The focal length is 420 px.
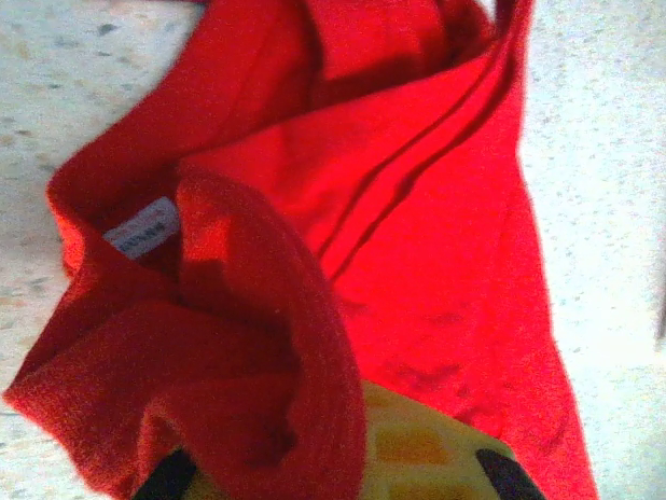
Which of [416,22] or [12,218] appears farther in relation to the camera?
[416,22]

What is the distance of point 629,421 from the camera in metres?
0.37

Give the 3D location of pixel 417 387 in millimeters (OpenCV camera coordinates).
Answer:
(40, 64, 196)

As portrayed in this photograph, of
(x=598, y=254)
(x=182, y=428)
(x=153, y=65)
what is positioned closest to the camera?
(x=182, y=428)

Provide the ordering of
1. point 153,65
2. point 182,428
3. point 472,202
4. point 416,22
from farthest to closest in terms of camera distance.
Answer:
point 472,202 > point 416,22 > point 153,65 > point 182,428

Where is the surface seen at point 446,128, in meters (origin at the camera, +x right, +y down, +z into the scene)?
(0.052, -0.055, 0.191)

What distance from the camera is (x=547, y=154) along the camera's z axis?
0.24m

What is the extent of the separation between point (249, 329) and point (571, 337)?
272 mm

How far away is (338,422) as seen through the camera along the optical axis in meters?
0.07

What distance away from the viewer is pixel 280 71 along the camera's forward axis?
142 mm

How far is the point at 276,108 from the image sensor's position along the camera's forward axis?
142mm

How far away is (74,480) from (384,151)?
14.9 centimetres

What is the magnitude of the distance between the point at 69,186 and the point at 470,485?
4.30 inches

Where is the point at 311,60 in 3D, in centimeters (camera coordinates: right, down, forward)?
(-0.7, -6.7, 14.8)

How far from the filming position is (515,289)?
0.778ft

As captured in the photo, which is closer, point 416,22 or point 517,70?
point 416,22

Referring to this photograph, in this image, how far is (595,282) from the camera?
299 mm

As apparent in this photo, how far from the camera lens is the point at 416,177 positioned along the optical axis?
7.23 inches

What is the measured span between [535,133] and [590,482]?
0.26 meters

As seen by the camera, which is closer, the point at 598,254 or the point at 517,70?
the point at 517,70

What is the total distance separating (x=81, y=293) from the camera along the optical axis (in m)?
0.10

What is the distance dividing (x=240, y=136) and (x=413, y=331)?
115 mm

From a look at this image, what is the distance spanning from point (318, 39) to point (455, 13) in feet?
0.26
